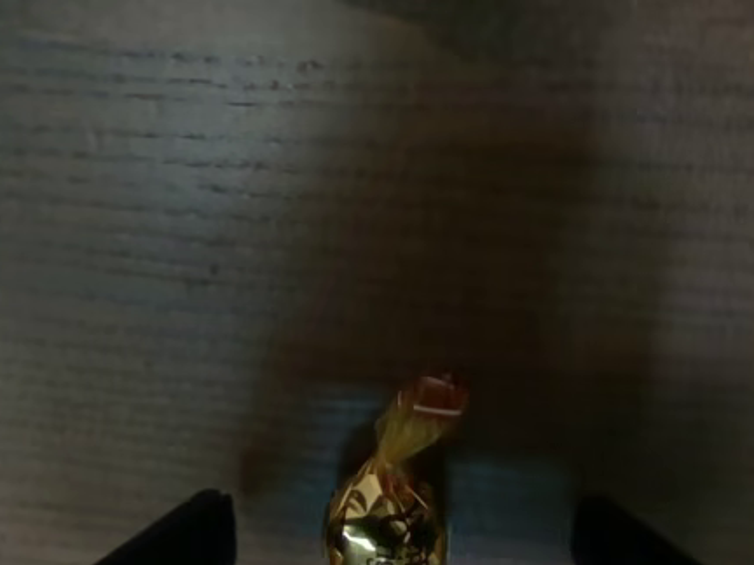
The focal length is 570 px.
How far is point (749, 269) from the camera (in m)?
0.09
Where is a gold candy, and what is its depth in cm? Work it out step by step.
Position in the image: (384, 530)
Endpoints: (338, 491), (434, 505)
Span in pixels = √((434 - 338)² + (505 - 491)²) = 97 px
Real span ≈ 1.5 cm
Distance = focal length × real span / span in pixels = 570 × 1.5 / 97 = 8.8 cm
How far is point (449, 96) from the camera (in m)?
0.08
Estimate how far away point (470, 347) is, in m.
0.09
